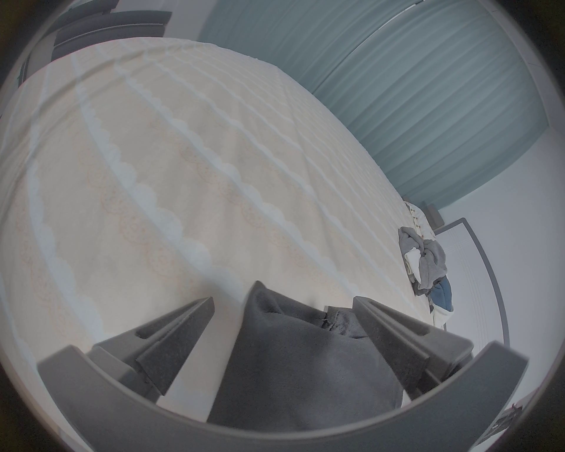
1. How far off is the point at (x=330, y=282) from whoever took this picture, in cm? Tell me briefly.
Close to 15.6 centimetres.
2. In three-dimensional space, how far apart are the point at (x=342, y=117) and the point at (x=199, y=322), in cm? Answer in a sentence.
It comes to 155.4 centimetres.
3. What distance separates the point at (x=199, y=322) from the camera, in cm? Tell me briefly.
Depth: 7.0 centimetres.
